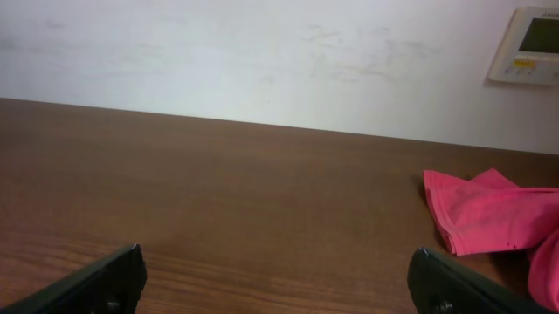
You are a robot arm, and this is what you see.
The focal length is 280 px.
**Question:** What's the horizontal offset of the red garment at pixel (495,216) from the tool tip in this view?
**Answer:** Right: 26.4 centimeters.

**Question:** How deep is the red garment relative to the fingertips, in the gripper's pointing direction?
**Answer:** 21.0 centimeters.

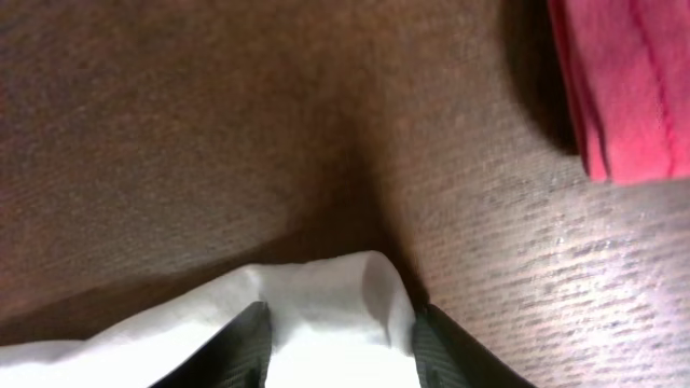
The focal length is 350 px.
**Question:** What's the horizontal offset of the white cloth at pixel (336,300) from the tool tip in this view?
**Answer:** Left: 0.1 centimeters.

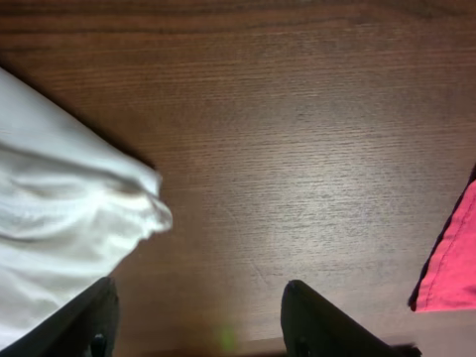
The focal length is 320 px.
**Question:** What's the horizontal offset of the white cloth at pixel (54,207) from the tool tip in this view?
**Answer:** Left: 10.3 centimeters.

